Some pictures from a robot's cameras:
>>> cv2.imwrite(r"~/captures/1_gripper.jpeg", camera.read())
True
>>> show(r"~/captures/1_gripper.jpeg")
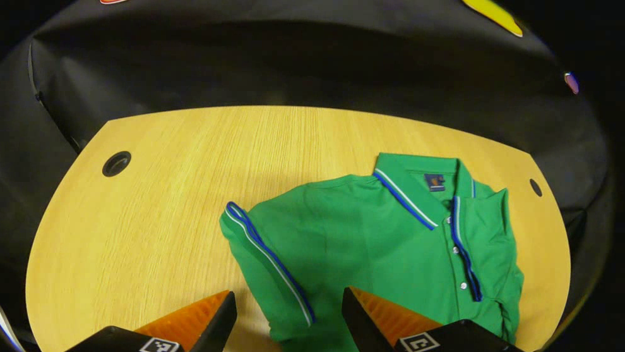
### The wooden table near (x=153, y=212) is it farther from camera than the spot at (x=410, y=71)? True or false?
False.

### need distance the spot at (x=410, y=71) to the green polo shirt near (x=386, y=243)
259 millimeters.

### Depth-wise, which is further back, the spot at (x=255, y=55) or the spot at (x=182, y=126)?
The spot at (x=182, y=126).

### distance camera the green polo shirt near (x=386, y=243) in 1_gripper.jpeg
190 millimeters.

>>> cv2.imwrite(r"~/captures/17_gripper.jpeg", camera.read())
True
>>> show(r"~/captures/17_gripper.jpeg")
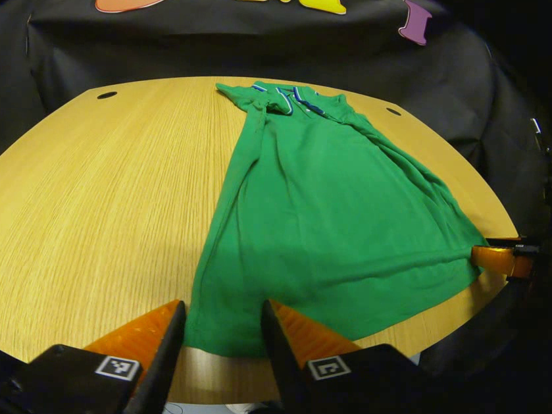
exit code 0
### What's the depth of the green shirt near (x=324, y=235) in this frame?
170 millimeters.

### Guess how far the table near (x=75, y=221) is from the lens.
122 millimeters.

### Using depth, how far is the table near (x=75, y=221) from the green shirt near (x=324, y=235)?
220 millimeters.

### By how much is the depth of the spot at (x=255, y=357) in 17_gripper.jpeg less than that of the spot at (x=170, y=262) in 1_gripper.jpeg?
48 millimeters.

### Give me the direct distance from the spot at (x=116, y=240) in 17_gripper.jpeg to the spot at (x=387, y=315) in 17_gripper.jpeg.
225 millimeters.

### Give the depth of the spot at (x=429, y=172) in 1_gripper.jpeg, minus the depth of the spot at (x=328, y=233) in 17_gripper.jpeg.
75 millimeters.

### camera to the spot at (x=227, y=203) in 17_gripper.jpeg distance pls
170 millimeters.

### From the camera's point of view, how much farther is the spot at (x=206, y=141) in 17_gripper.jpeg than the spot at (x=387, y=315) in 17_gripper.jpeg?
98 millimeters.

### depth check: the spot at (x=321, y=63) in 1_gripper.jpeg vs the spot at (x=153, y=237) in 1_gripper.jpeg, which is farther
The spot at (x=321, y=63) in 1_gripper.jpeg.

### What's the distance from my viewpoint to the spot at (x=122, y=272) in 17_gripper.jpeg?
111 millimeters.

